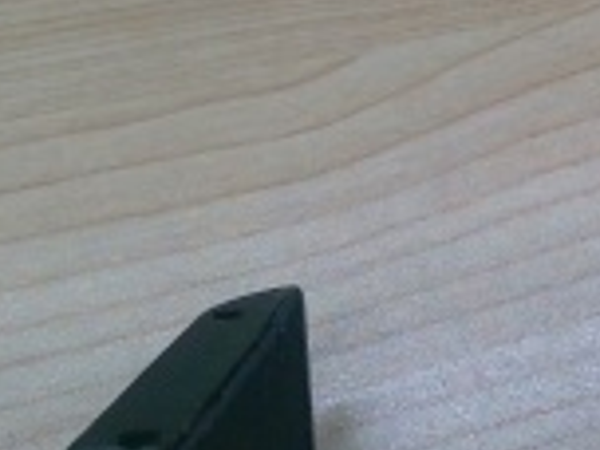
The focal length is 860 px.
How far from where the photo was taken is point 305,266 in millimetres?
122

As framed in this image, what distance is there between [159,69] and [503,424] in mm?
81

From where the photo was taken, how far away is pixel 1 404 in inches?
4.67

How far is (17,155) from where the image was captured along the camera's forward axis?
142 millimetres

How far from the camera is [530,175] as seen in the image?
0.12m

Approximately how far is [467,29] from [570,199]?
38 mm

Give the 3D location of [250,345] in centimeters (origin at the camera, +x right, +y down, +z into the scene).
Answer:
(-0.4, 1.1, 8.1)

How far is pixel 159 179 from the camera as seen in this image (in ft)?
0.44

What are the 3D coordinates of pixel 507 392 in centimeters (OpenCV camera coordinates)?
(2.6, 2.1, 10.6)

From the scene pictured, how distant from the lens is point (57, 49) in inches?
6.08

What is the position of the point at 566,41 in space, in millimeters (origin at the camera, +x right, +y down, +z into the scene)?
(43, -30, 138)

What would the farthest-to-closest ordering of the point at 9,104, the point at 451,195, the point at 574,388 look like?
the point at 9,104
the point at 451,195
the point at 574,388

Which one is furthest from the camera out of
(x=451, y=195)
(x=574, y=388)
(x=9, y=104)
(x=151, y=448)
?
(x=9, y=104)

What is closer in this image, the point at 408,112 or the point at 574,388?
the point at 574,388

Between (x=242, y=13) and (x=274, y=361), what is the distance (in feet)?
0.28

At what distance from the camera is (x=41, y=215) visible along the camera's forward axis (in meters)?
0.14

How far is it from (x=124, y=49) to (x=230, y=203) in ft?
0.12

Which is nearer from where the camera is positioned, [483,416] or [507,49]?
[483,416]

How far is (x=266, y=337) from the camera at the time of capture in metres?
0.08

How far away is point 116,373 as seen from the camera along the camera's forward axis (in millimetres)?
118

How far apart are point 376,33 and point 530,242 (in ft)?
0.16

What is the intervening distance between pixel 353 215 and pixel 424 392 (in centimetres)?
3.0
